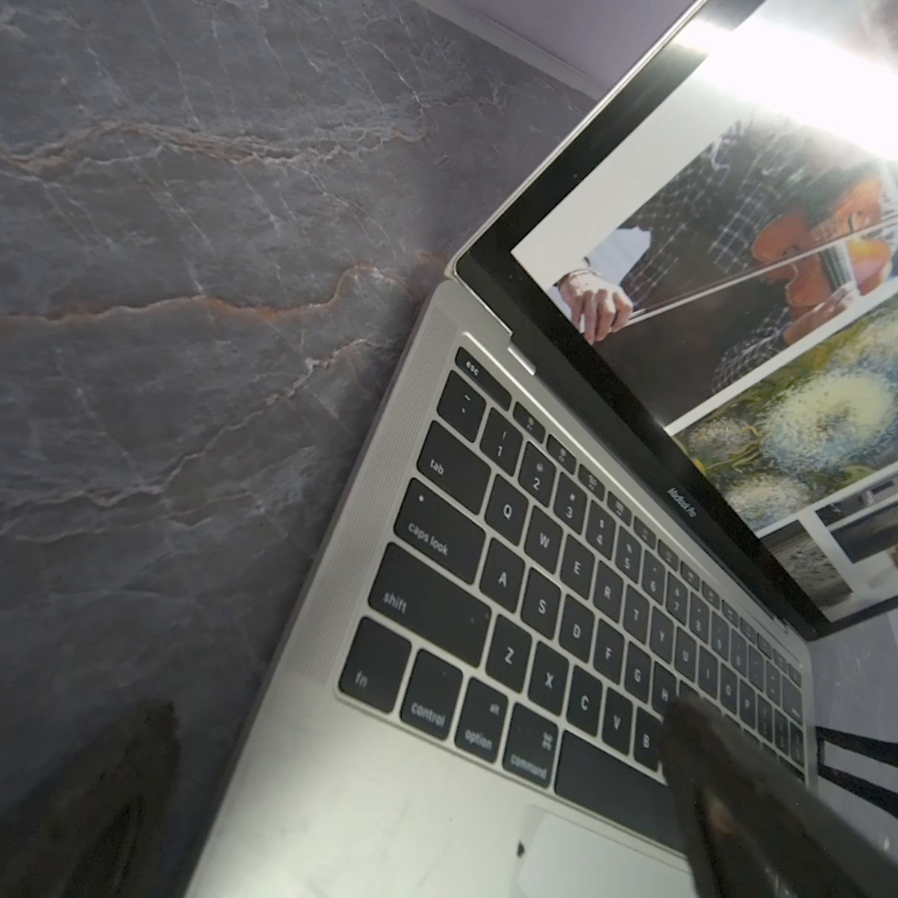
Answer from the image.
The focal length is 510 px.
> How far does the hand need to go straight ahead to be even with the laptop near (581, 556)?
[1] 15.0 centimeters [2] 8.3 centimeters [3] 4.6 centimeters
[2] 8.3 centimeters
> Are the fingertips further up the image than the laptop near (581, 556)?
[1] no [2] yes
[1] no
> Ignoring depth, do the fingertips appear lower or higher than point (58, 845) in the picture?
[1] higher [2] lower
[1] higher
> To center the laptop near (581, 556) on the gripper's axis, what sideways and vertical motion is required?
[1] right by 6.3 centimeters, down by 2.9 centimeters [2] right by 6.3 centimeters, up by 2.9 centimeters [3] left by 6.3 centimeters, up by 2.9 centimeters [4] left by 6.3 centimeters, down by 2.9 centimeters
[1] right by 6.3 centimeters, down by 2.9 centimeters
